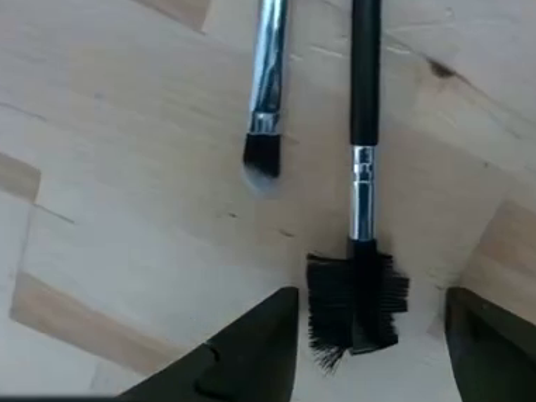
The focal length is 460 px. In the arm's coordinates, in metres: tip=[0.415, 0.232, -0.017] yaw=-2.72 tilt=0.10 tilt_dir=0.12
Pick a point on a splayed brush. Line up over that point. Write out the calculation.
Splayed brush: pixel (359, 256)
Where the gripper would land: (375, 305)
Gap right in the image ≈ -0.004 m
Gap up in the image ≈ 0.016 m
Image right, in the arm's axes = (cos(yaw), sin(yaw)) = (cos(-2.72), sin(-2.72)) = (-0.912, -0.409)
Image up, in the arm's axes = (-sin(yaw), cos(yaw)) = (0.409, -0.912)
Move = gap right × image right + gap up × image up = -0.004 × (-0.912, -0.409) + 0.016 × (0.409, -0.912) = (0.010, -0.013) m
Goal = tip + move = (0.415, 0.232) + (0.010, -0.013) = (0.425, 0.219) m
Length of the move = √(0.010² + (-0.013)²) = 0.016 m
Lined up already (within 0.02 m)? 0.016 < 0.02, so yes
